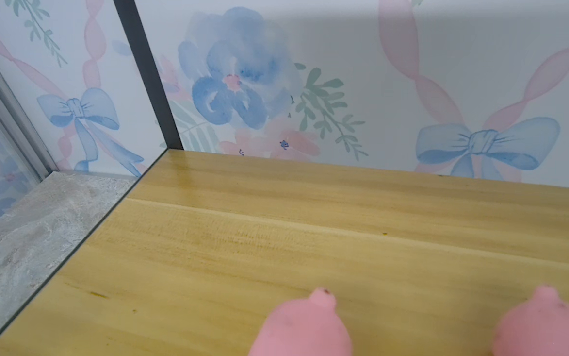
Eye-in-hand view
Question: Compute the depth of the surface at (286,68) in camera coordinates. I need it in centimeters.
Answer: Estimated at 40.2 cm.

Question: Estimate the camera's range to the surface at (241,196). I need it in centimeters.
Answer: It's roughly 18.6 cm from the lens.

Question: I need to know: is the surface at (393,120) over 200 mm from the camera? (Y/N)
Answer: Y

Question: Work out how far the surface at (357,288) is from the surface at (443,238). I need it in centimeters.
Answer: ~4.9 cm

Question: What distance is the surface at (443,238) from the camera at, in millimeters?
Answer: That's 150 mm.

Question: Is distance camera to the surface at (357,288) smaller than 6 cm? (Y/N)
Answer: N

